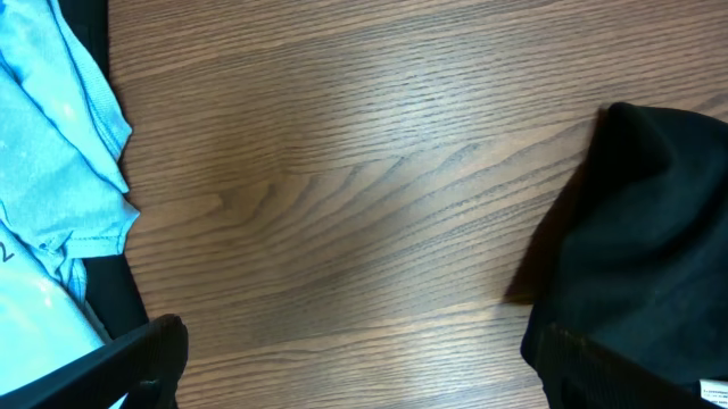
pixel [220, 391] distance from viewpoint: 28.8 cm.
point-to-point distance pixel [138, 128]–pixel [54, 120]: 4.6 cm.
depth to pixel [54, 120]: 23.1 cm.
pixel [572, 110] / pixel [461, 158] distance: 8.5 cm.
